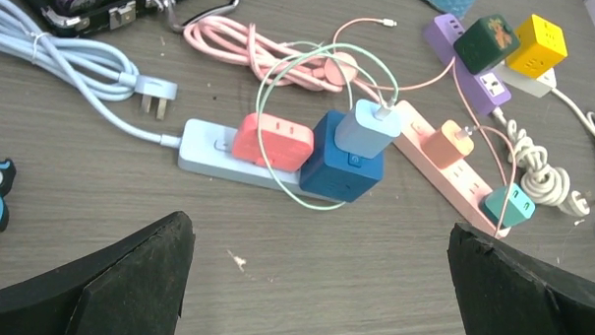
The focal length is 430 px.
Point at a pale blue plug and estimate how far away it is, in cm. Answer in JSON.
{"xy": [365, 128], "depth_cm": 34.5}
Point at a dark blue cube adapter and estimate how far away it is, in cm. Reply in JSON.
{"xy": [338, 173], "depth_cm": 37.6}
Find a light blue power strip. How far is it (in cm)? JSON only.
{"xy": [208, 147], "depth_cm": 38.9}
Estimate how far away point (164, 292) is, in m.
0.121
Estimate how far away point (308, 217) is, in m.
0.434
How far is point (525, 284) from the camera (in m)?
0.091
